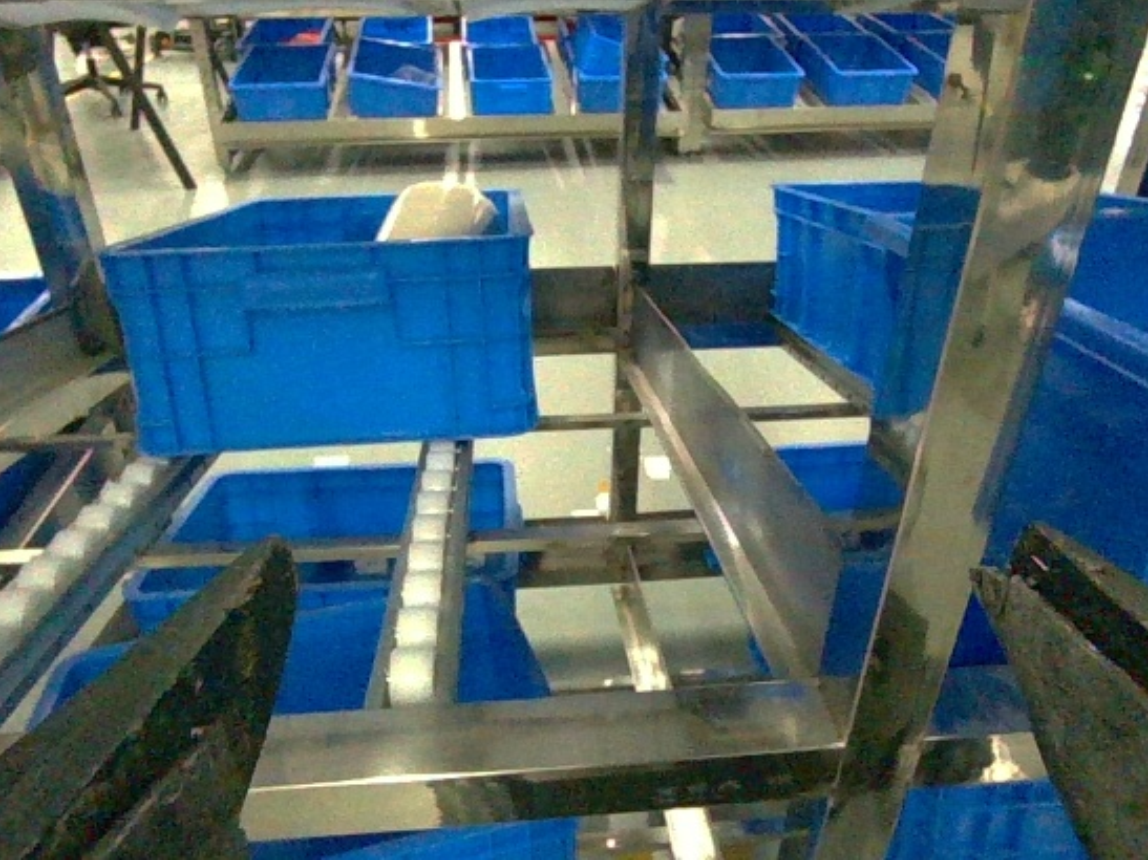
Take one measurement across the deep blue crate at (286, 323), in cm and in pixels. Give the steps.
True span ≈ 30.0 cm
Edge pixels: (125, 333), (529, 309)
Span in pixels = √((529 − 125)² + (333 − 309)²) = 405 px
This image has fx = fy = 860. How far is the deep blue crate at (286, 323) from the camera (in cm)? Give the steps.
Depth = focal length × true span / span in pixels = 860 × 30.0 / 405 = 63.7 cm
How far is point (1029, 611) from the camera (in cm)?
9.7
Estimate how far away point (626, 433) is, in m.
1.175
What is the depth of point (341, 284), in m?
0.621
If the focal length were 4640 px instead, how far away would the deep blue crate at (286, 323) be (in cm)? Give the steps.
Depth = focal length × true span / span in pixels = 4640 × 30.0 / 405 = 343.7 cm
